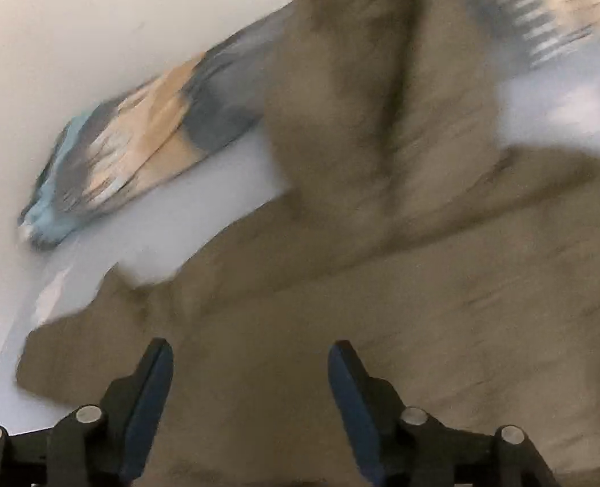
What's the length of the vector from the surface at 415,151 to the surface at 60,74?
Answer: Around 119.2 centimetres.
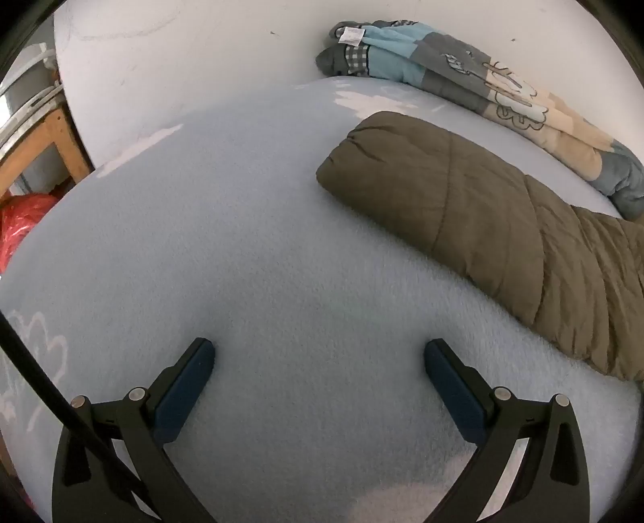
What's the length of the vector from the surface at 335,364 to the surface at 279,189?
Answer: Around 9.0 centimetres.
